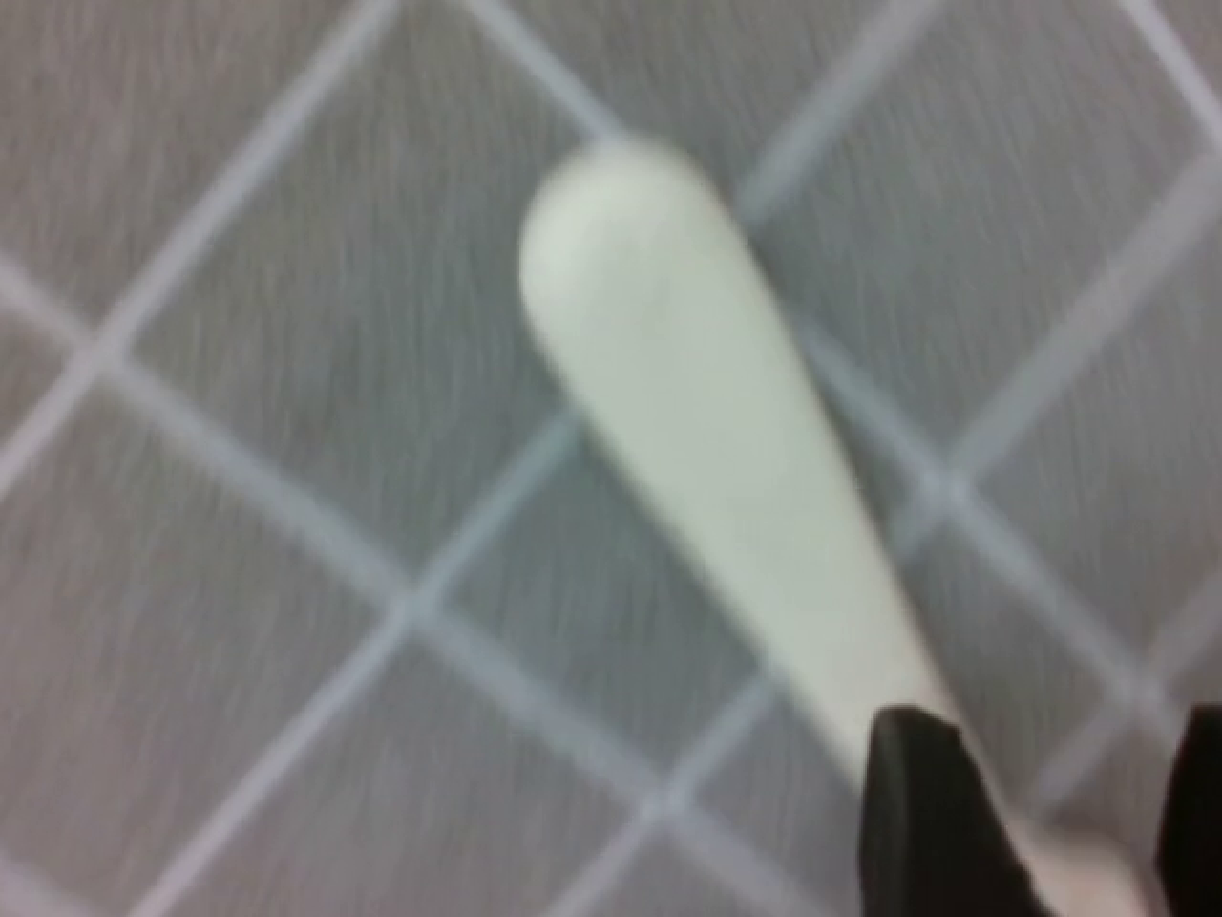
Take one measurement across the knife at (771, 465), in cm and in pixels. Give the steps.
Actual span ≈ 2.2 cm
Edge pixels: (659, 524), (835, 433)
Span in the image = √((835 − 659)² + (524 − 433)²) = 198 px
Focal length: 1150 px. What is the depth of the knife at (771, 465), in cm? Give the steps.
Distance from the camera = focal length × actual span / span in the image = 1150 × 2.2 / 198 = 12.8 cm
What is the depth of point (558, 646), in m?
0.132
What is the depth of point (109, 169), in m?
0.109
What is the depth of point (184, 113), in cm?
10.9
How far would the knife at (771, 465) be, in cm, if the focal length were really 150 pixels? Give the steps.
Distance from the camera = focal length × actual span / span in the image = 150 × 2.2 / 198 = 1.7 cm
